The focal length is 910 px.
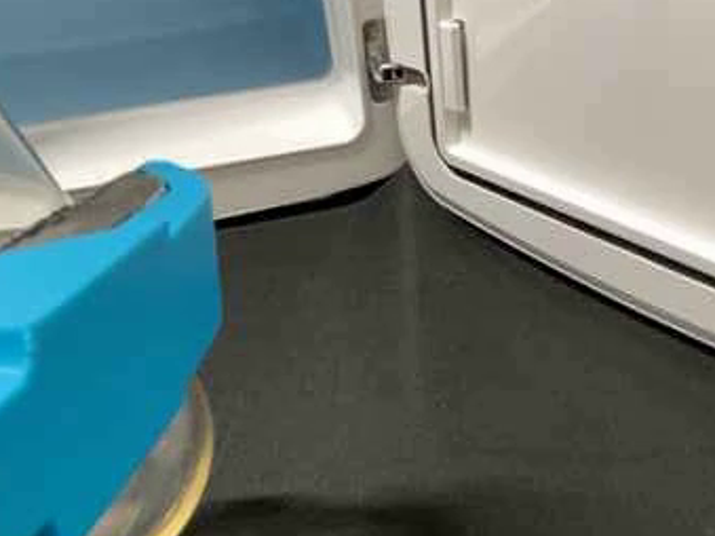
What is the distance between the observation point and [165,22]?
512 millimetres

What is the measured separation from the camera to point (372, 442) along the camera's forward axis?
280mm

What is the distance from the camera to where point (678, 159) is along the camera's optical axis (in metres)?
0.275

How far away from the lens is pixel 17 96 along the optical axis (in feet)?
1.692

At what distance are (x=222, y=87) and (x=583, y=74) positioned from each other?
0.789 ft

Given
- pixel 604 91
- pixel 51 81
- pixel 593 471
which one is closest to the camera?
pixel 593 471

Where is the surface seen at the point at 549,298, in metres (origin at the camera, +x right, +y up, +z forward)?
(0.070, -0.011, 0.329)

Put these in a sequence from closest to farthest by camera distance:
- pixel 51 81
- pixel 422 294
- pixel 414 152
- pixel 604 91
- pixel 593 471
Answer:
pixel 593 471 < pixel 604 91 < pixel 422 294 < pixel 414 152 < pixel 51 81

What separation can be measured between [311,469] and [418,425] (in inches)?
1.43

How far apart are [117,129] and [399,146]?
14.6 cm

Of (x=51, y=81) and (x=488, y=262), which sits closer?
(x=488, y=262)

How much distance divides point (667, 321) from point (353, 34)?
18.5cm

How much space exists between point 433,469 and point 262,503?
51 millimetres

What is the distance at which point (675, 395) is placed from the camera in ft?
0.905

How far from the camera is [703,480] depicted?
9.67 inches

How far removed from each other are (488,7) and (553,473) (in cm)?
16.6

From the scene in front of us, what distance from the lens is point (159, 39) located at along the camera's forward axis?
0.516m

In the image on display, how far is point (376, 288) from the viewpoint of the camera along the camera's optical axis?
35.4 cm

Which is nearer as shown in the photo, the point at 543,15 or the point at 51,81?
the point at 543,15

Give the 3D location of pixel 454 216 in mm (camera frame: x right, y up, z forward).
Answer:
(42, 22, 392)

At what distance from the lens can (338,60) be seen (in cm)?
45.8

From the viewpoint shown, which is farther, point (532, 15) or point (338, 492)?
point (532, 15)

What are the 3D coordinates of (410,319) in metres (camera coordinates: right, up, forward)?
(0.019, -0.019, 0.333)
